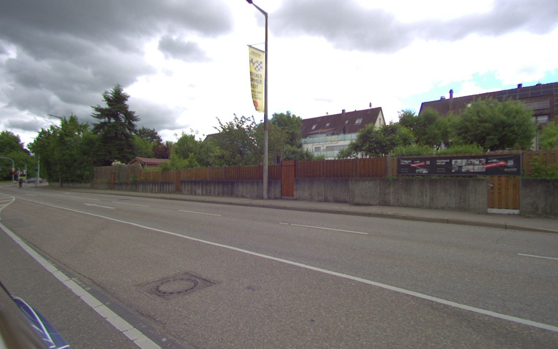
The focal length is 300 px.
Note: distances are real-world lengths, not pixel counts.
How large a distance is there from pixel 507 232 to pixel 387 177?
5982 millimetres

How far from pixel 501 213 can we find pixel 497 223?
2781mm

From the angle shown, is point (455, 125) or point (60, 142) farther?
point (60, 142)

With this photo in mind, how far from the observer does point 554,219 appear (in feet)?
30.5

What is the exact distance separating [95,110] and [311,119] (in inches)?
1491

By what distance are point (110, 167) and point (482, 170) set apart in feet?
119

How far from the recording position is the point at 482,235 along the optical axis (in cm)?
704

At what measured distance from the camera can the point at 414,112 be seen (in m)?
28.2

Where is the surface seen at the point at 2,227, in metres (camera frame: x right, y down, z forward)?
(-8.36, 1.57, 8.81)

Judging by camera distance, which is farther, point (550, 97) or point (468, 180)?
point (550, 97)

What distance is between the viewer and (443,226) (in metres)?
8.46

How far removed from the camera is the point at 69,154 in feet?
131

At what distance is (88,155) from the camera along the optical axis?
3945cm

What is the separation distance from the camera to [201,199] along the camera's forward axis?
18.3m

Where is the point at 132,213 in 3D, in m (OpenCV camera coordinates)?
(-6.26, 1.61, 12.50)

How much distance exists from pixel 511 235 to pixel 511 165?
4.68 meters

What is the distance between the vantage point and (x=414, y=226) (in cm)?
844

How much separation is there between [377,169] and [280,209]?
483 cm

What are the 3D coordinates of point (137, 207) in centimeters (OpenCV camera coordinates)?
(-743, 166, 1535)

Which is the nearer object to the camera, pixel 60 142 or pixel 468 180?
pixel 468 180

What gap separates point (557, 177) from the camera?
31.8ft

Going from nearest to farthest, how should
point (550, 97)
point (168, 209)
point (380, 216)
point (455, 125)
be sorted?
1. point (380, 216)
2. point (168, 209)
3. point (455, 125)
4. point (550, 97)

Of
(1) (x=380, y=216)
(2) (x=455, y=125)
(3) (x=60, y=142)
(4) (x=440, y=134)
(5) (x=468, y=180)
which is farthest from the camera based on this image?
(3) (x=60, y=142)
